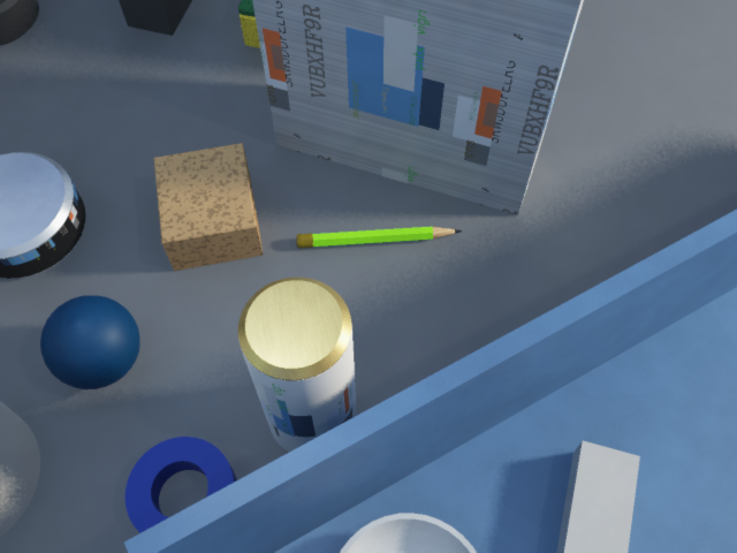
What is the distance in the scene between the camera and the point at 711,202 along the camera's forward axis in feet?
1.823

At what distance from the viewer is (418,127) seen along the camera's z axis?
50.7cm

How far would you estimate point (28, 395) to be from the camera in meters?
0.488

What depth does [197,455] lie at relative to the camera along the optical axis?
0.450 m

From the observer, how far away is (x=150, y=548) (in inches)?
12.93

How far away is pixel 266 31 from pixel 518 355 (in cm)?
25.3

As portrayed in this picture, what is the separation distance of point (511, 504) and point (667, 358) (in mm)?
139

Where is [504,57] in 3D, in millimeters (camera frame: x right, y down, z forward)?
(75, -120, 431)

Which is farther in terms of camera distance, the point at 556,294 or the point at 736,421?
the point at 556,294

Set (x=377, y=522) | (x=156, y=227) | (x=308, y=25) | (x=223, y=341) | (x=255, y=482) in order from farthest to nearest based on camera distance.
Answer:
(x=156, y=227), (x=223, y=341), (x=308, y=25), (x=377, y=522), (x=255, y=482)

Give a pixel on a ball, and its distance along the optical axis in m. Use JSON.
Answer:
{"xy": [90, 342], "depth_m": 0.448}

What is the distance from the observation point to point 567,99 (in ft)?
1.975

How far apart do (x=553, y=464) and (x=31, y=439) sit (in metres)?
0.308

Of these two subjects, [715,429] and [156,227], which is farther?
[156,227]

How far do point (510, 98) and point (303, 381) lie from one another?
0.698 feet

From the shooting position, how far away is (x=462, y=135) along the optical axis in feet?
1.636

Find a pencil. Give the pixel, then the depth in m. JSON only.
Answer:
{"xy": [371, 236], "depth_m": 0.533}

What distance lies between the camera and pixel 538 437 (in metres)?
0.471

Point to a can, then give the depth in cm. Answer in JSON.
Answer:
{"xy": [299, 358], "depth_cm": 35.4}

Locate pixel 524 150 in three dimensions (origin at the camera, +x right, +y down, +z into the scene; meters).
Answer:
(0.097, -0.079, 0.490)

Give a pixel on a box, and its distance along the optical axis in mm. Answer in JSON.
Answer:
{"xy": [206, 206], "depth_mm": 511}
